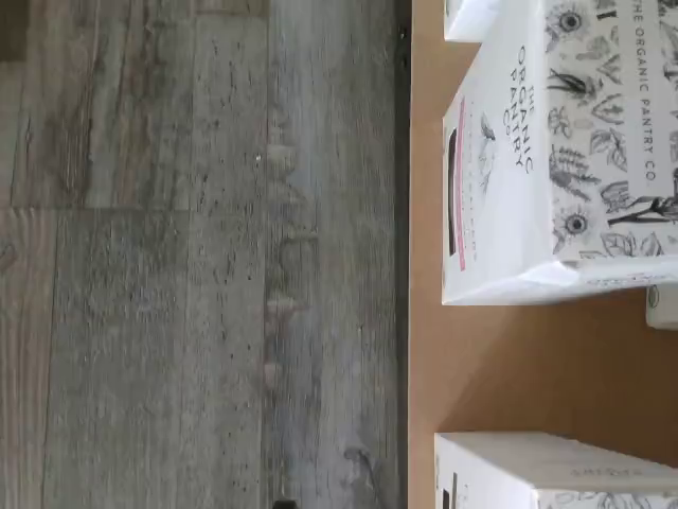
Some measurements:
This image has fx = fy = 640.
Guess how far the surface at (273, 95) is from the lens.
about 462mm
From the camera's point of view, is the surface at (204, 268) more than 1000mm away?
no
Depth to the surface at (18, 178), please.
about 452mm
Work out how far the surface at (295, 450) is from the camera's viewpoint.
about 438mm
